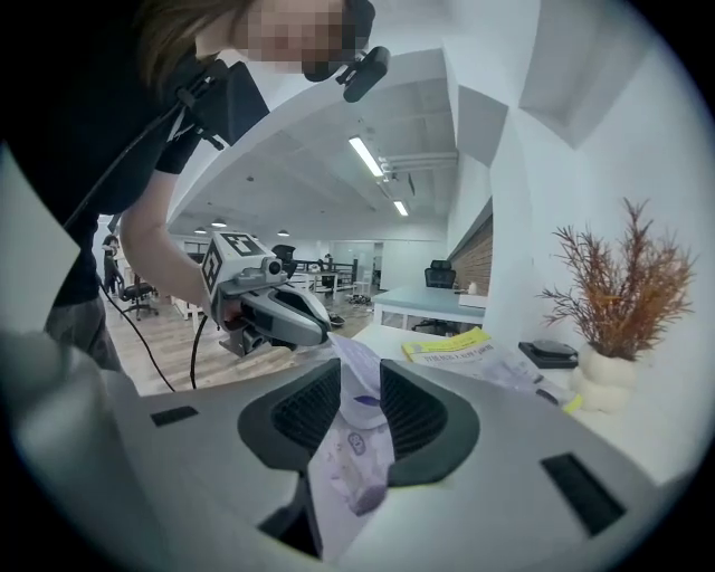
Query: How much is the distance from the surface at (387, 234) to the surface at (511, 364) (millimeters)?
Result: 5062 millimeters
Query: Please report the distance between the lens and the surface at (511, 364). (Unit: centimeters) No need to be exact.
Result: 22 centimeters
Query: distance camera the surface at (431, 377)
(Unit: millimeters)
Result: 77 millimeters
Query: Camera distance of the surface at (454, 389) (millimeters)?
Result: 62 millimeters
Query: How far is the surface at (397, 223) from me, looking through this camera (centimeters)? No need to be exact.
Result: 500 centimeters
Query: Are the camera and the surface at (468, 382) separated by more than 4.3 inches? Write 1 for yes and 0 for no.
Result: 0
